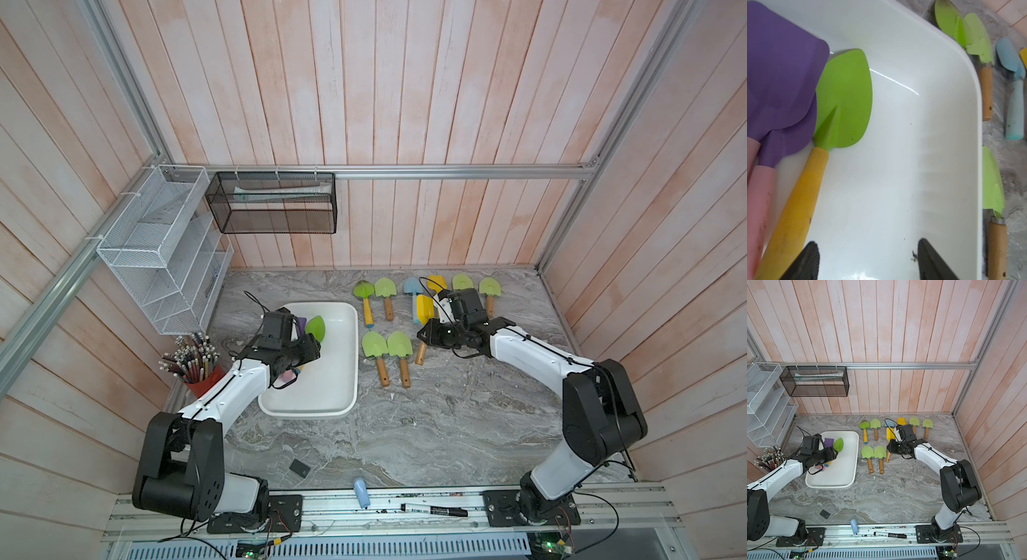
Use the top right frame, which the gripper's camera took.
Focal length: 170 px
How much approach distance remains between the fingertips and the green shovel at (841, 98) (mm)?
119 mm

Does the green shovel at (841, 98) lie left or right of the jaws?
left

